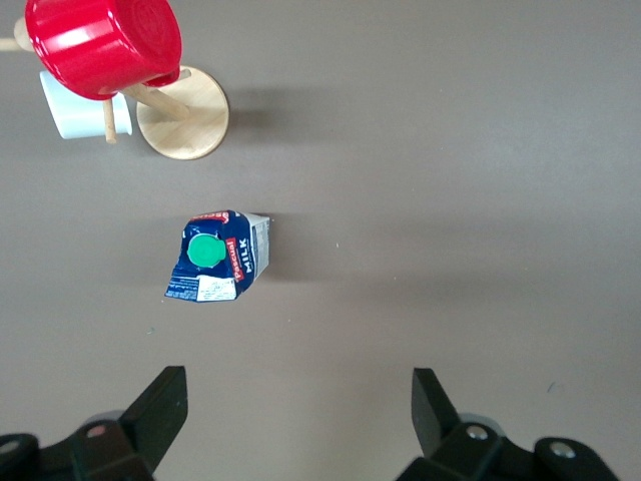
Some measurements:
to get to the milk carton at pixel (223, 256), which way does the gripper go and how far on each axis
[metres]
Answer: left by 0.087, up by 0.032, forward by 0.217
